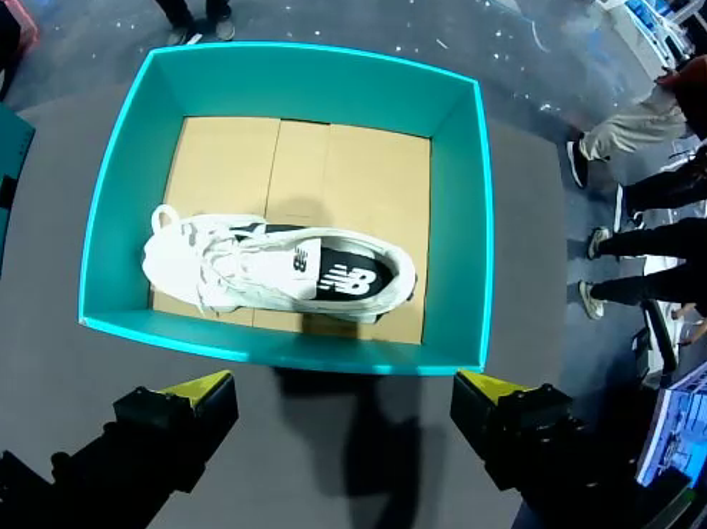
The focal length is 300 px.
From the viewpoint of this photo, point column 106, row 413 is 291 millimeters away.
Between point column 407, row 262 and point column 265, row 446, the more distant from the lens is point column 265, row 446.
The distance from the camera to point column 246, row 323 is 343 millimeters.
